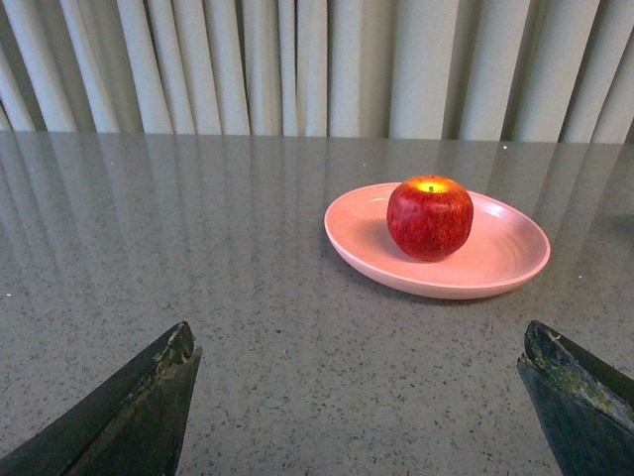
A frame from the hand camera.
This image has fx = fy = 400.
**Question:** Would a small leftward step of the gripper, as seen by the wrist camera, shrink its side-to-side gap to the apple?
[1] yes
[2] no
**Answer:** 2

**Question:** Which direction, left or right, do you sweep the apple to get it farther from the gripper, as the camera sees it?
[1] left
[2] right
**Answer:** 2

